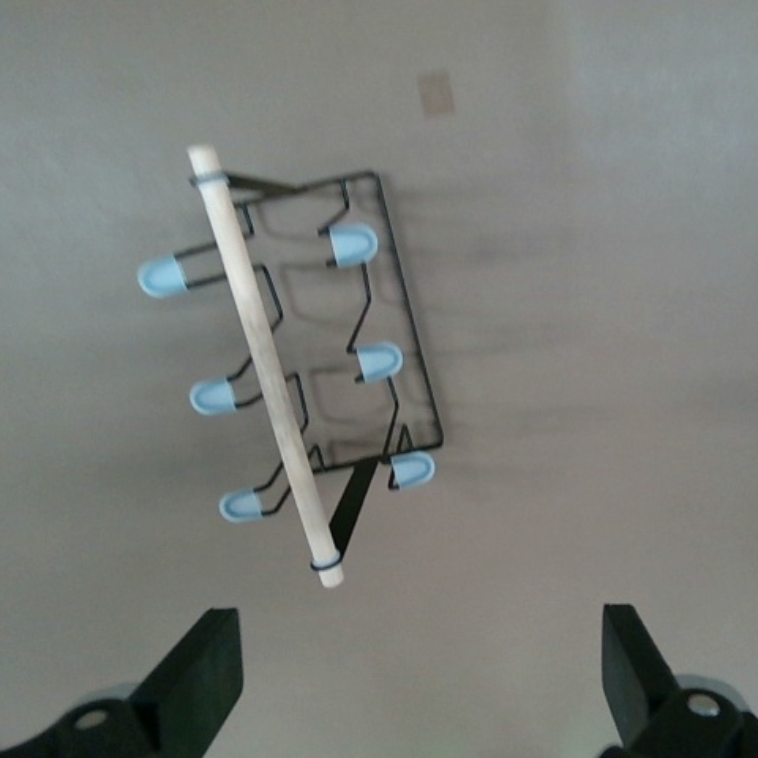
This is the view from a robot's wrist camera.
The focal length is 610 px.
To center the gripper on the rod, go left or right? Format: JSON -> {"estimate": "left"}
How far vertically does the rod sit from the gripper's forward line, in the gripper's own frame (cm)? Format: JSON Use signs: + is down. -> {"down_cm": -5.9}
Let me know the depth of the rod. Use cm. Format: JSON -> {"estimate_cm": 31.2}
